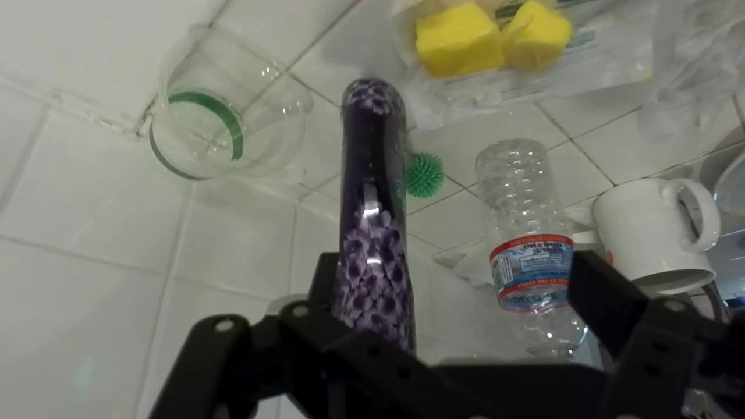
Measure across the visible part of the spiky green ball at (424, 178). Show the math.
Physical size ≈ 3.9 cm
Edges: (420, 153), (427, 197)
Size in the image = √((427 - 420)² + (197 - 153)²) = 45 px
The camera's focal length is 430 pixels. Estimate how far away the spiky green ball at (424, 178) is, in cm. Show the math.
Depth = focal length × physical size / size in the image = 430 × 3.9 / 45 = 37.3 cm
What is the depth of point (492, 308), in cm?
65.9
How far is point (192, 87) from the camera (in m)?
0.303
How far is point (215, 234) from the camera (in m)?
0.372
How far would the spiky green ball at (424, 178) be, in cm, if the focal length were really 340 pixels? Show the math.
Depth = focal length × physical size / size in the image = 340 × 3.9 / 45 = 29.5 cm
